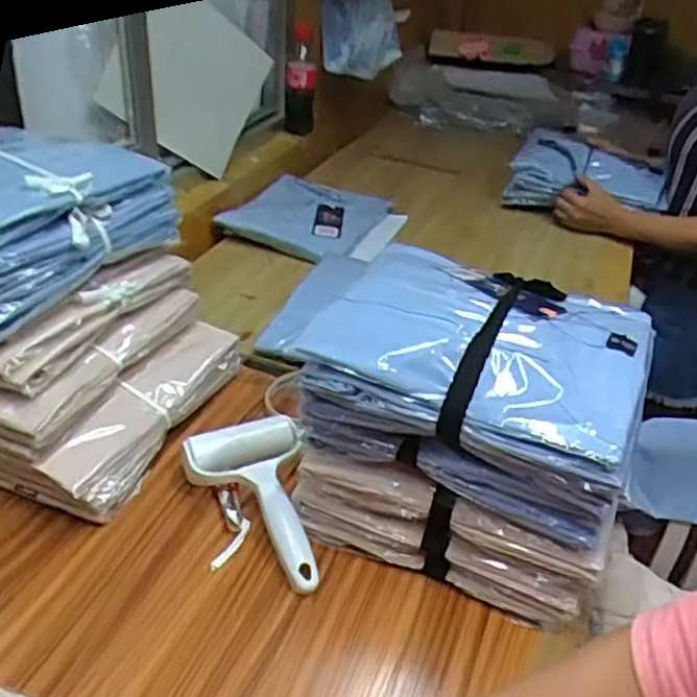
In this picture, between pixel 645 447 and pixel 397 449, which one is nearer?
pixel 397 449

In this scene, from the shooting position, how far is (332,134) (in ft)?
4.534

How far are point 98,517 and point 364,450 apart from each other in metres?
0.255

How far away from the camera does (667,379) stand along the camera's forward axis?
1306 millimetres

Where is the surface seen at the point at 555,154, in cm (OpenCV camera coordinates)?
(36.4, -34.0, 122.9)

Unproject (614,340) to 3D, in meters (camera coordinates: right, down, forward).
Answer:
(0.213, -0.006, 0.559)

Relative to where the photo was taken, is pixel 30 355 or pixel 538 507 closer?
pixel 538 507

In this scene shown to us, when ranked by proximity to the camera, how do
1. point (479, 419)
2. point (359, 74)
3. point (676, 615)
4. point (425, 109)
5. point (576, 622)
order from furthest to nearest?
point (425, 109)
point (359, 74)
point (576, 622)
point (479, 419)
point (676, 615)

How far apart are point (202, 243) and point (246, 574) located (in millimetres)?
635

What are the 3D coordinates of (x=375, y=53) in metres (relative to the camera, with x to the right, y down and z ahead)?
(0.049, -0.539, 1.277)

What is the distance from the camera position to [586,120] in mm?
1666

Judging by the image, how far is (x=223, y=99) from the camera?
1.235 m

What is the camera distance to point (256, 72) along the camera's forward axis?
1.167 meters

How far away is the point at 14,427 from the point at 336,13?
920 mm

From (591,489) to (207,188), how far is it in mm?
805

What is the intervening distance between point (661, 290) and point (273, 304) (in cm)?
67.0

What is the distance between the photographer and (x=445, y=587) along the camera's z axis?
2.010ft

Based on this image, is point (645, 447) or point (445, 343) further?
point (645, 447)

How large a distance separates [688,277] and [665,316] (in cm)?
8.3

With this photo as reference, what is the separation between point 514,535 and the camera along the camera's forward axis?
54.9 cm

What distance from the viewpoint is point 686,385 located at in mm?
1313

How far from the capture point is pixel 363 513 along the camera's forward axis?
0.609m

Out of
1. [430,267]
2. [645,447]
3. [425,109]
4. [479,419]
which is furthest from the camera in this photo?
[425,109]
